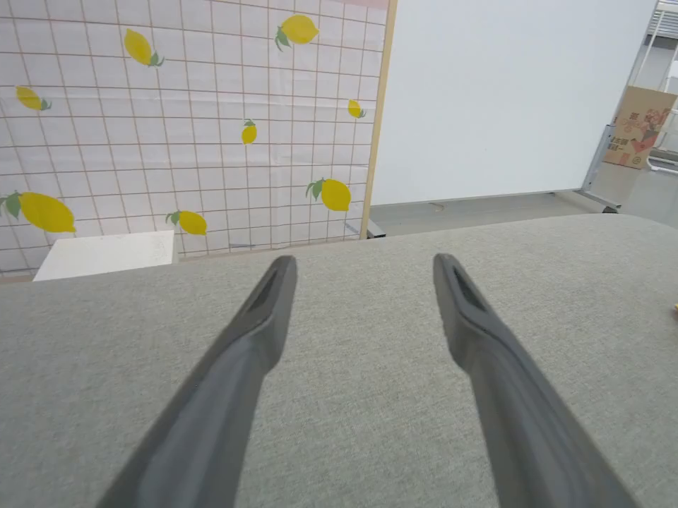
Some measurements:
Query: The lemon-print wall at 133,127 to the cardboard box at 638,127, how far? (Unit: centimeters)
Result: 277.1 centimetres
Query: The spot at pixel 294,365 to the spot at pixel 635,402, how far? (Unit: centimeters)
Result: 20.5 centimetres
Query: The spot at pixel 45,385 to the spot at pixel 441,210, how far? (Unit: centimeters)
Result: 130.1 centimetres
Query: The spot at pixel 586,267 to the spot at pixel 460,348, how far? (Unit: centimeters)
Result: 33.9 centimetres
